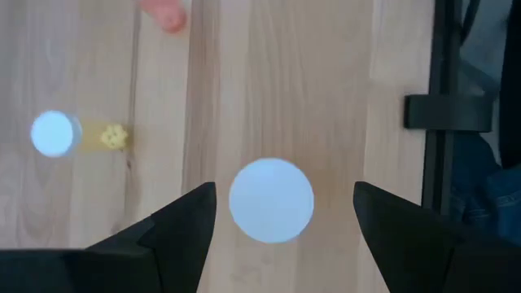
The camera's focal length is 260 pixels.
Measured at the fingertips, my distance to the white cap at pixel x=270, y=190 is 30 mm.
